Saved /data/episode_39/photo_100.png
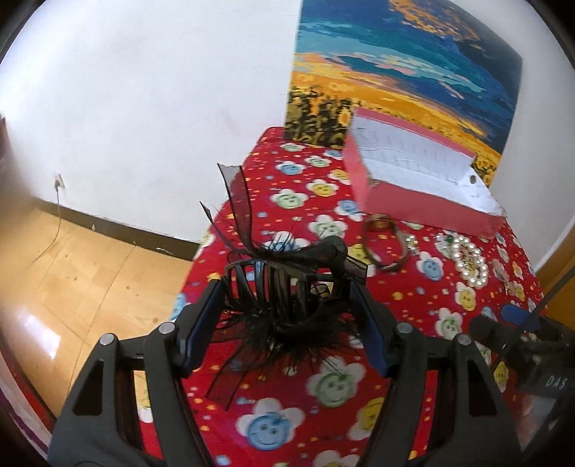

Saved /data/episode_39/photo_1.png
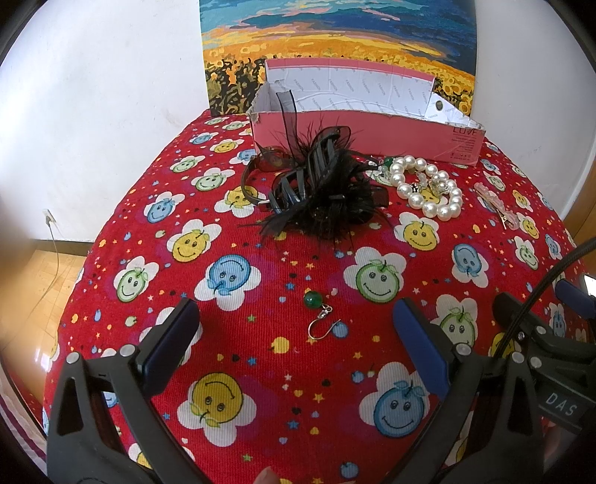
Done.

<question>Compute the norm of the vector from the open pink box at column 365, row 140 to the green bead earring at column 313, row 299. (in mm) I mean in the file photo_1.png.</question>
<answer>The actual distance between the open pink box at column 365, row 140 and the green bead earring at column 313, row 299 is close to 167 mm.</answer>
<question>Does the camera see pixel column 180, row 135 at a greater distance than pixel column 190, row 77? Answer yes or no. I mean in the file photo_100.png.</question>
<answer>Yes</answer>
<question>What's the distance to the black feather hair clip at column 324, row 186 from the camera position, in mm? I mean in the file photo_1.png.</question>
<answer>The z-distance from the camera to the black feather hair clip at column 324, row 186 is 126 mm.</answer>
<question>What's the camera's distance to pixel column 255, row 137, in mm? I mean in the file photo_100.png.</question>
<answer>The range from the camera to pixel column 255, row 137 is 440 mm.</answer>
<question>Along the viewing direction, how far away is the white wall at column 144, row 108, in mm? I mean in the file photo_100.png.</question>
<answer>The white wall at column 144, row 108 lies at roughly 411 mm from the camera.</answer>
